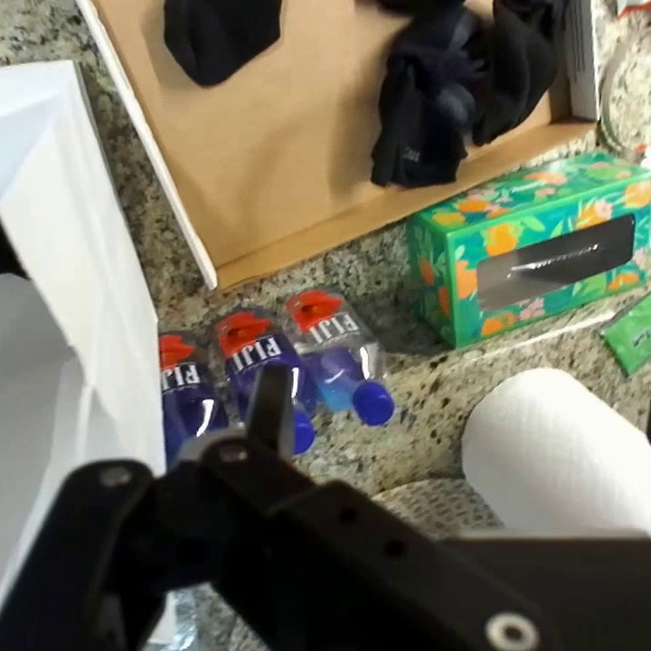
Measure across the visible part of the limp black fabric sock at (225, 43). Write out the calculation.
Real span ≈ 8.1 cm
Opposite edges: (165, 43), (272, 43)
Span in the image = 272 − 165 = 107 px
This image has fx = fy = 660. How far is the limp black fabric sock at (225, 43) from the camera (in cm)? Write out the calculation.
Depth = focal length × real span / span in the image = 660 × 8.1 / 107 = 50.0 cm
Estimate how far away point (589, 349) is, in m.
0.660
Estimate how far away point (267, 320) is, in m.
0.597
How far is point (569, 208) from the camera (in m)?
0.601
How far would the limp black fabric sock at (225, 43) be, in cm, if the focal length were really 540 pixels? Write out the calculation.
Depth = focal length × real span / span in the image = 540 × 8.1 / 107 = 40.9 cm
